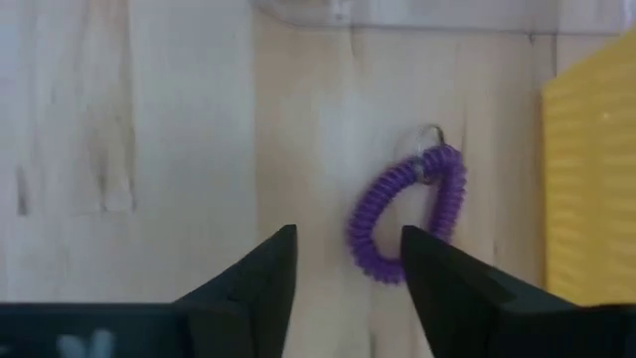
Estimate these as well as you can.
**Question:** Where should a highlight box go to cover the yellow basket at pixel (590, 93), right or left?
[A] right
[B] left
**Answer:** [A] right

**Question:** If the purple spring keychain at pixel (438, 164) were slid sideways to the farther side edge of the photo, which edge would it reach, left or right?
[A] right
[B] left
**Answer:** [B] left

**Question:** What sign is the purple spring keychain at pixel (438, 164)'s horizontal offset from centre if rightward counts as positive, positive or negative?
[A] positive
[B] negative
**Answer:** [A] positive

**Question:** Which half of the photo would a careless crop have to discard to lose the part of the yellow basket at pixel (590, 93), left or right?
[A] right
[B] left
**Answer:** [A] right

